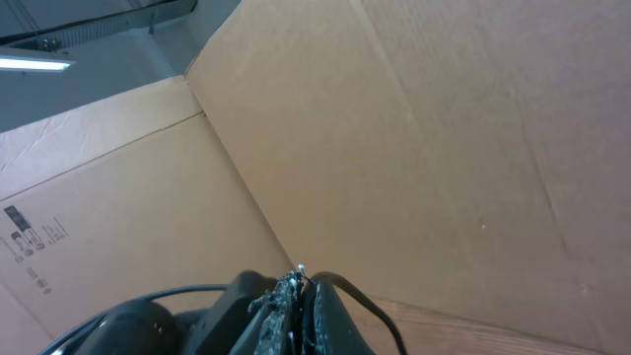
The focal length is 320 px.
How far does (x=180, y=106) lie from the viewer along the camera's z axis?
3.652ft

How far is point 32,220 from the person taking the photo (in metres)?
0.834

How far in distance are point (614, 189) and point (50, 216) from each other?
1166 mm

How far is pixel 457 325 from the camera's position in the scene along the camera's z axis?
0.632 m

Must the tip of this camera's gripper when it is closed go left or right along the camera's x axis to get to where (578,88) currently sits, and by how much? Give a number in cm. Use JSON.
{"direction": "right", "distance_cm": 27.8}

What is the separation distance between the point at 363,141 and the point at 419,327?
418 millimetres

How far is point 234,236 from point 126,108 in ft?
1.776

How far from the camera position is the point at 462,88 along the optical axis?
415 mm

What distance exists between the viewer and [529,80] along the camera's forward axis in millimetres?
358

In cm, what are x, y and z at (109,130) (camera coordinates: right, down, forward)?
(-62.2, -14.0, 97.3)

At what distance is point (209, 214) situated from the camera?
1.092m

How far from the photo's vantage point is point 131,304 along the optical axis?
0.254 metres

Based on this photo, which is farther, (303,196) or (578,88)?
(303,196)

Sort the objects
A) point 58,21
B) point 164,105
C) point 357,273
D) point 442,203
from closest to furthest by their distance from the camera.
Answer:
point 442,203
point 357,273
point 164,105
point 58,21

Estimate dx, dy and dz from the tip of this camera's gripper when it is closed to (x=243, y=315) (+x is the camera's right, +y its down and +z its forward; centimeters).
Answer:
(-4.5, 5.4, 10.9)

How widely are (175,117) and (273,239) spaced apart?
1.808 feet

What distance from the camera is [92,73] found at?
3.653 m

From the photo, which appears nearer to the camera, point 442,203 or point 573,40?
point 573,40

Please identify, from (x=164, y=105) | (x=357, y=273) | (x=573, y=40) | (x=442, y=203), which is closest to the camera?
(x=573, y=40)

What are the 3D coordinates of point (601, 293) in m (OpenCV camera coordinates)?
(0.382, 0.155, 0.419)

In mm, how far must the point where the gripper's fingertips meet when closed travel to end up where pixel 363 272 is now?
765

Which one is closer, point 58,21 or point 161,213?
point 161,213

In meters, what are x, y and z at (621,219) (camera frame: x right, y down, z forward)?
(0.354, 0.050, 0.363)

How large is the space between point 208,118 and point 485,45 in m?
0.876

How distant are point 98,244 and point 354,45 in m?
0.883

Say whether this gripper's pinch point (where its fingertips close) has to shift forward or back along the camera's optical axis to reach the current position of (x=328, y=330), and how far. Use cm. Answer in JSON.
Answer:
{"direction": "back", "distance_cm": 3.2}

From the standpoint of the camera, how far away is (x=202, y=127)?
113.9 centimetres
